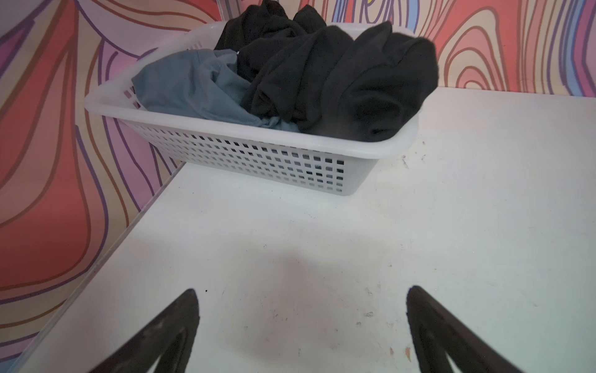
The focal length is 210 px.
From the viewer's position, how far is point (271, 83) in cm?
18.7

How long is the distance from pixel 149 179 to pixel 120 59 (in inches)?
6.09

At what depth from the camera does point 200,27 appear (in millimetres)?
355

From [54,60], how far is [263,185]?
0.24 meters

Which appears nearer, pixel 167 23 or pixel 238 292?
pixel 238 292

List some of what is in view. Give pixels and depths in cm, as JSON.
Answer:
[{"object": "grey t-shirt", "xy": [193, 87], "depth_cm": 25.2}]

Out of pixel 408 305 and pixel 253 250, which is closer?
pixel 408 305

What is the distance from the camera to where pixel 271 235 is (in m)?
0.23

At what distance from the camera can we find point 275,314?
183mm

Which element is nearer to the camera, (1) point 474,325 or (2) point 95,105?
(1) point 474,325

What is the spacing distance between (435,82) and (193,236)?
263 mm

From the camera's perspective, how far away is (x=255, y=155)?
0.22m

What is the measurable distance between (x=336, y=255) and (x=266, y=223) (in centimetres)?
8.3

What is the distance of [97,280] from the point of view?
21.3 cm

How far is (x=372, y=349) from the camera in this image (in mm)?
164

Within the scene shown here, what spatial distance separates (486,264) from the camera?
0.641 ft

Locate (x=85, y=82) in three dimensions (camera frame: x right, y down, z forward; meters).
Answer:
(-0.242, -0.107, 0.237)

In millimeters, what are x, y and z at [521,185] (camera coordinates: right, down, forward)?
(265, 3, 247)
